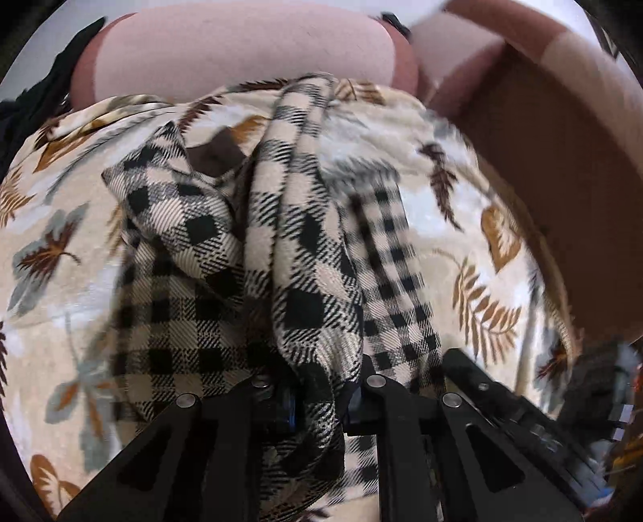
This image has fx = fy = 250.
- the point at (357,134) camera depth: 347 mm
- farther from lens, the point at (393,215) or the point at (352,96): the point at (352,96)
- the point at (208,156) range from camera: 245 mm
